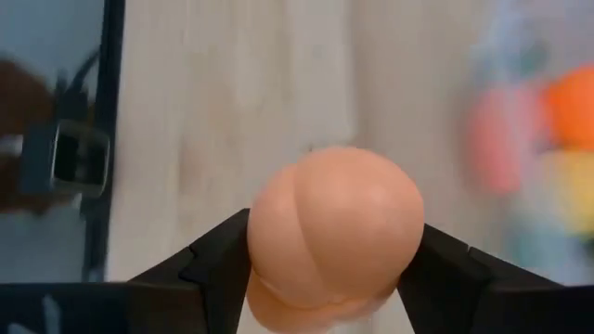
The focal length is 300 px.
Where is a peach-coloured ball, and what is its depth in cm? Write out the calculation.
Location: (335, 223)
Opposite edges: (247, 239), (419, 241)
Span in the image = √((419 - 247)² + (241 - 239)²) = 172 px
True span ≈ 4.8 cm
Depth = focal length · true span / span in the image = 300 · 4.8 / 172 = 8.4 cm
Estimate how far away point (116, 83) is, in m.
0.252
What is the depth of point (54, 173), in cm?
19.3
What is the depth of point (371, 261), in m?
0.082
